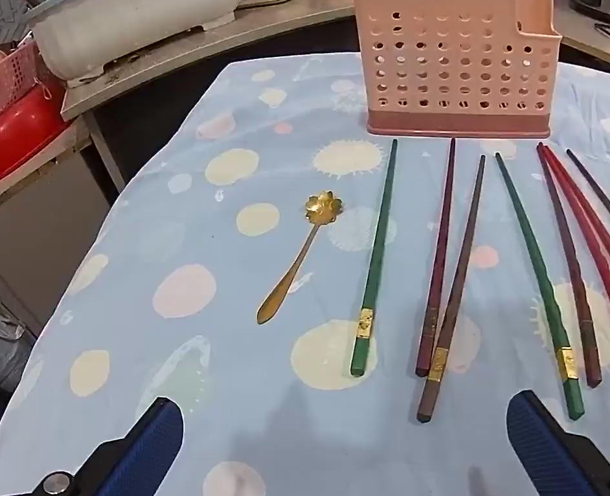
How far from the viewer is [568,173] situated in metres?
0.290

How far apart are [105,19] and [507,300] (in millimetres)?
709

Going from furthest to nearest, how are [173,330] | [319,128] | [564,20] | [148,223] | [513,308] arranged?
[564,20]
[319,128]
[148,223]
[173,330]
[513,308]

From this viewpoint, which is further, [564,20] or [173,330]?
[564,20]

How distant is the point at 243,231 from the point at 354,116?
195mm

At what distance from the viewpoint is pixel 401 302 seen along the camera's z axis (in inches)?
9.00

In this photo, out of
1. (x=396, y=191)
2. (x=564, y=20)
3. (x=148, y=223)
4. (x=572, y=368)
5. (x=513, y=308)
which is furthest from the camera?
(x=564, y=20)

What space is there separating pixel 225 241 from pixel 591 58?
2.243ft

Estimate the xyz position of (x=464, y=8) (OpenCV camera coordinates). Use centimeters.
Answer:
(12.6, -20.3, 27.0)

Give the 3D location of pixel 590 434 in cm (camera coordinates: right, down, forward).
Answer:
(14.0, 9.0, 14.3)

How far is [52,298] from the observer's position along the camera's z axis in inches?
28.27

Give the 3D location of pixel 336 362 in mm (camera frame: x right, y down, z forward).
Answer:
(16, 61, 207)

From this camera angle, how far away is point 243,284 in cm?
26.2

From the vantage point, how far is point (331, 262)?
0.264 meters

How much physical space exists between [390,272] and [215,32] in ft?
1.983

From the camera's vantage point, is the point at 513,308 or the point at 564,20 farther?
the point at 564,20

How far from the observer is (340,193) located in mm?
317

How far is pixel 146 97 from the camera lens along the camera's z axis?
24.25 inches

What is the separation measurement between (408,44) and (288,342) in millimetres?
267

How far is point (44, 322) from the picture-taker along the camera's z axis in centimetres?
73.8

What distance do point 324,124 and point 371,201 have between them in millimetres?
144

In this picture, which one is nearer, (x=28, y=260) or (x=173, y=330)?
(x=173, y=330)

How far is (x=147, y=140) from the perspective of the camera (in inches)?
26.24
